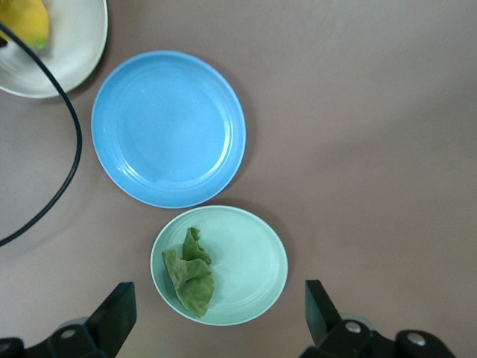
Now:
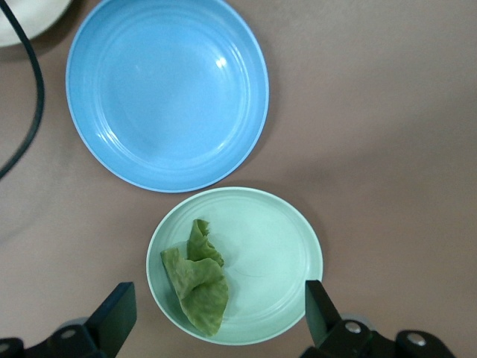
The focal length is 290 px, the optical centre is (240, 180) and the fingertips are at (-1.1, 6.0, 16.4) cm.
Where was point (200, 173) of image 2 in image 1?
[194, 192]
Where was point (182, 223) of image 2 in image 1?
[179, 230]
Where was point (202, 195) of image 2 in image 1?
[194, 210]
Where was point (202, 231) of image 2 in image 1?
[194, 237]
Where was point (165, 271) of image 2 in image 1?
[165, 267]
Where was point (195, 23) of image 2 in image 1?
[189, 78]
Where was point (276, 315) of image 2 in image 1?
[251, 304]
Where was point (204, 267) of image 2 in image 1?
[195, 265]
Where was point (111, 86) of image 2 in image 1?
[125, 127]
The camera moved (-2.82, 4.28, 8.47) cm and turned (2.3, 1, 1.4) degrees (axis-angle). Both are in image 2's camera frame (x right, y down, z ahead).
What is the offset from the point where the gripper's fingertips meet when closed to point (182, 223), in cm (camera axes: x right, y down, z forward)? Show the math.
Same point in image 1: (179, 230)
Lens distortion: small
With the camera's turn undone = (179, 230) rotated by (-2.3, -1, -1.4) degrees = (175, 244)
Shift in y = 244 - 223 = 21 px
Pixels from centre = 244 - 180 = 64 px
Depth = (focal length * move down - pixels from centre * move ahead) / shift = (290 * 4.28 - 64 * 8.47) / 21 = (1241.2 - 542.08) / 21 = 699.12 / 21 = 33.3 cm
Right of the camera = (x - centre x) * depth / focal length = (182 - 240) * 33.3 / 290 = -6.7 cm
Down from the camera = (y - centre y) * depth / focal length = (223 - 180) * 33.3 / 290 = 4.9 cm
Offset = (right, down, depth) - fingertips = (-6.7, 4.9, 33.3) - (-1.1, 6.0, 16.4) = (-5.6, -1.1, 16.9) cm
Is that point where the fingertips would close? no
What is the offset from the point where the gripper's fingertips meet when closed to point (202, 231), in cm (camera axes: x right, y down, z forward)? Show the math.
Same point in image 1: (194, 237)
Lens distortion: small
With the camera's turn undone = (194, 237) rotated by (-2.3, -1, -1.4) degrees = (190, 251)
Shift in y = 251 - 231 = 20 px
Pixels from centre = 251 - 180 = 71 px
Depth = (focal length * move down - pixels from centre * move ahead) / shift = (290 * 4.28 - 71 * 8.47) / 20 = (1241.2 - 601.37) / 20 = 639.83 / 20 = 32.0 cm
Right of the camera = (x - centre x) * depth / focal length = (202 - 240) * 32.0 / 290 = -4.2 cm
Down from the camera = (y - centre y) * depth / focal length = (231 - 180) * 32.0 / 290 = 5.6 cm
Offset = (right, down, depth) - fingertips = (-4.2, 5.6, 32.0) - (-1.1, 6.0, 16.4) = (-3.1, -0.4, 15.6) cm
Is that point where the fingertips would close? no
